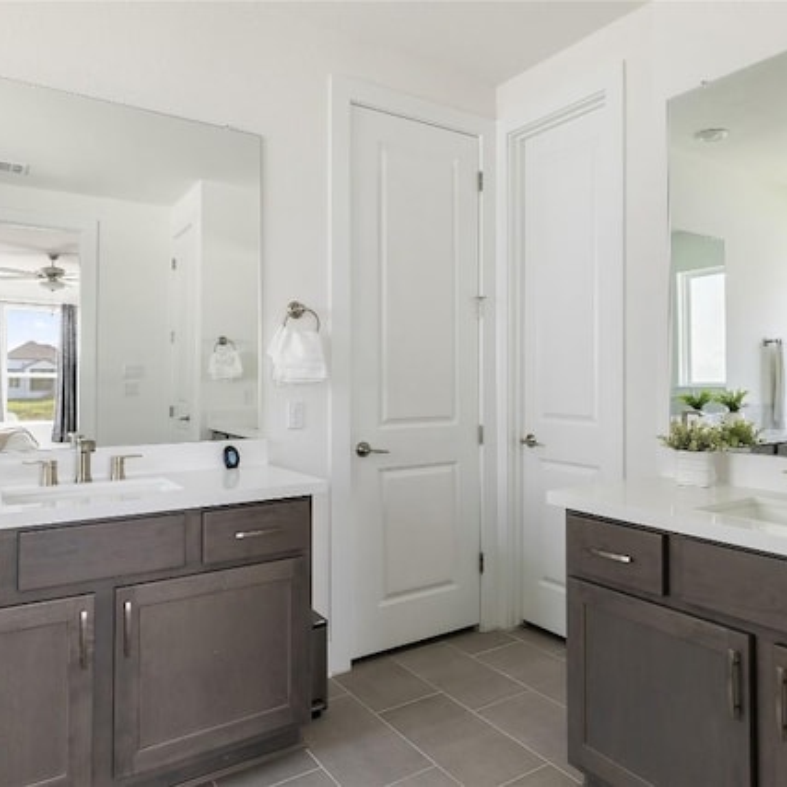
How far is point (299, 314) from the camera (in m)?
2.604
